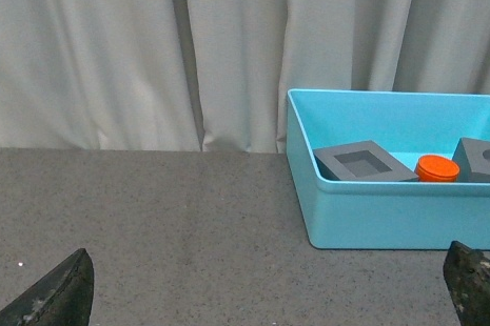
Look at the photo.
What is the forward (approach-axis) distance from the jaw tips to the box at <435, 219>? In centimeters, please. 29.3 cm.
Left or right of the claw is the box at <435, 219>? Right.
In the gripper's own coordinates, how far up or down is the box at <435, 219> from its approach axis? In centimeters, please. Down 19.5 cm.
